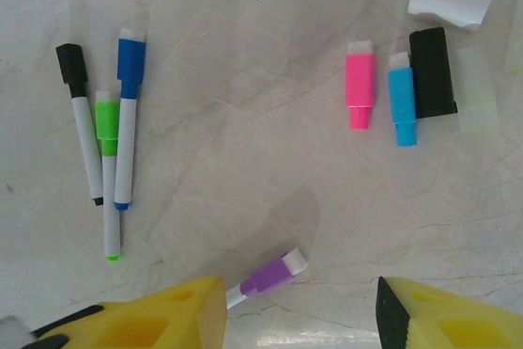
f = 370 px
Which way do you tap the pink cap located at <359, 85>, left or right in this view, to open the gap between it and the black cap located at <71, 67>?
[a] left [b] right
b

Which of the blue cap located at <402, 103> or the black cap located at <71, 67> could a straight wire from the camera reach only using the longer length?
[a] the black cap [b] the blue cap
a

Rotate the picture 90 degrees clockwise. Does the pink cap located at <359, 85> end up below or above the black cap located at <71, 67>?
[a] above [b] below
b

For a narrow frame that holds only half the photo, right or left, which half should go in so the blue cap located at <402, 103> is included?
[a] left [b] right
b

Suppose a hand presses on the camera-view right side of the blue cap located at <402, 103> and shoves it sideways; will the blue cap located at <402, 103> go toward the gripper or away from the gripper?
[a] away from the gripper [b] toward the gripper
b

